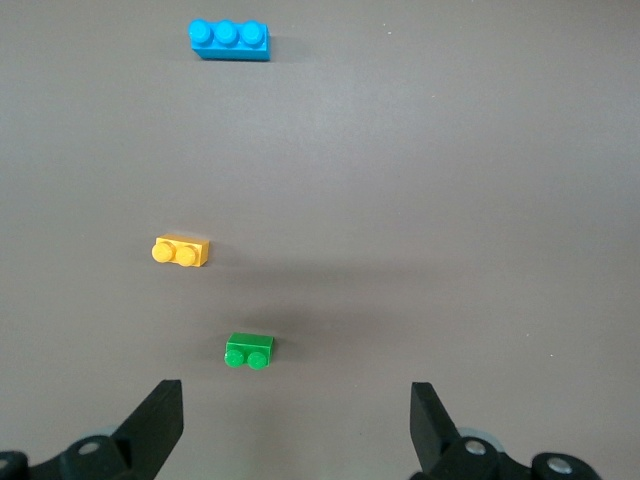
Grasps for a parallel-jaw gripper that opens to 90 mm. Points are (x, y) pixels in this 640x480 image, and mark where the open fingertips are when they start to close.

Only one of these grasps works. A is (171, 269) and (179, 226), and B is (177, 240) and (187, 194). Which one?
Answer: A

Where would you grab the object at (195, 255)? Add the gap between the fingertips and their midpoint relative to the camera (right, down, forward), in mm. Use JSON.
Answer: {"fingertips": [[180, 266], [184, 232]], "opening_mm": 50, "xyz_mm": [-195, 7, 538]}

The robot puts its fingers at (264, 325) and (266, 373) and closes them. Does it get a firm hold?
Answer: Yes

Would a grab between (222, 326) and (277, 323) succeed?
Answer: No

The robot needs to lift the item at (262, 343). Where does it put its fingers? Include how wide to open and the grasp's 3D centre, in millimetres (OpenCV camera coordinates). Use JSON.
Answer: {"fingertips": [[223, 349], [278, 350]], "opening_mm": 79, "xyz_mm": [-105, 153, 562]}

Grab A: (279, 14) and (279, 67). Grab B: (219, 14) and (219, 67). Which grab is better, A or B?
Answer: B

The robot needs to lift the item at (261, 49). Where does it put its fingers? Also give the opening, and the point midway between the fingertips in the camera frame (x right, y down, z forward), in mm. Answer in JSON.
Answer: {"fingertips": [[216, 15], [263, 68]], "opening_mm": 86, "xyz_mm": [-106, -258, 491]}

